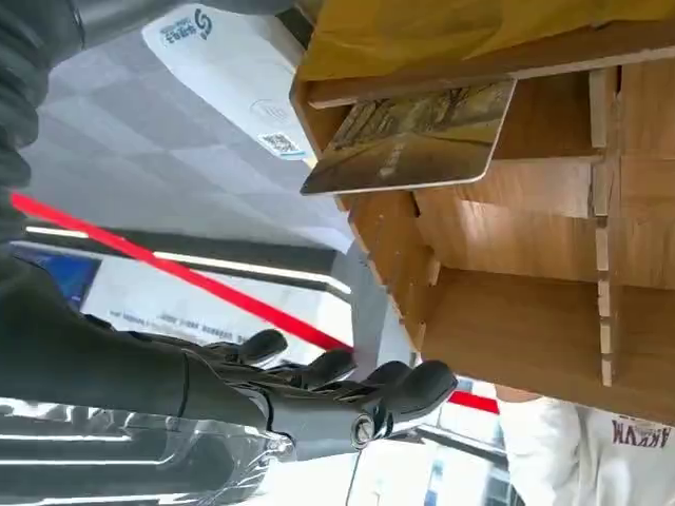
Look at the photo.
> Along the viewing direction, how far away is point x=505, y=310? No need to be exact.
0.24 metres
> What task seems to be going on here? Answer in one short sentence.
A robot seems to be handling a picture card at a wooden rack with compartments.
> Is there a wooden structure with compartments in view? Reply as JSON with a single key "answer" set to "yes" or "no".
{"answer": "yes"}
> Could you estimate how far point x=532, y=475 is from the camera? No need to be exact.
0.67 metres
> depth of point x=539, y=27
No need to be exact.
0.12 metres
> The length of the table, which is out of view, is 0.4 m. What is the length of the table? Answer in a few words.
0.4 m
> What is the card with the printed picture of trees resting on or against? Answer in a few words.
The wooden compartment unit
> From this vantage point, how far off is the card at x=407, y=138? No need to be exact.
0.13 metres
